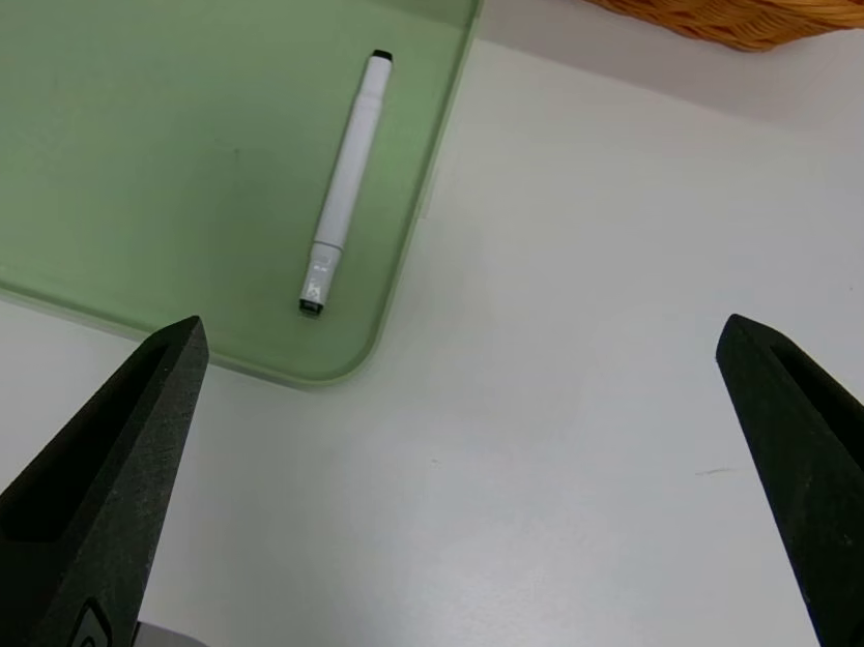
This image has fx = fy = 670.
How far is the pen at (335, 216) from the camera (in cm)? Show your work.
Real size ≈ 15.5 cm
Endpoints: (308, 315), (382, 51)
Size in the image = √((382 − 308)² + (315 − 51)²) = 274 px
Depth = focal length × real size / size in the image = 670 × 15.5 / 274 = 37.9 cm
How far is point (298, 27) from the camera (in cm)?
39.0
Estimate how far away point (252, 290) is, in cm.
37.1
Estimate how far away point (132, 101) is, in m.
0.38
